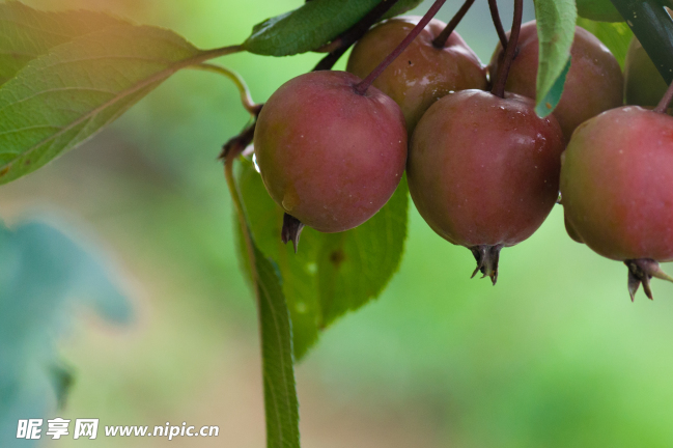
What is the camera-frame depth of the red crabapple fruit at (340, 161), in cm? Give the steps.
Edge pixels: (330, 70), (330, 233)
Real size across the line of sight ≈ 2.6 cm
Size in pixels = 233 - 70 = 163 px
Focal length ≈ 5500 px
Distance = focal length · real size / size in pixels = 5500 · 2.6 / 163 = 87.7 cm
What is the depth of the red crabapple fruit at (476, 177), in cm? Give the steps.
Edge pixels: (406, 167), (560, 167)
Real size across the line of sight ≈ 2.5 cm
Size in pixels = 560 - 406 = 154 px
Distance = focal length · real size / size in pixels = 5500 · 2.5 / 154 = 89.3 cm
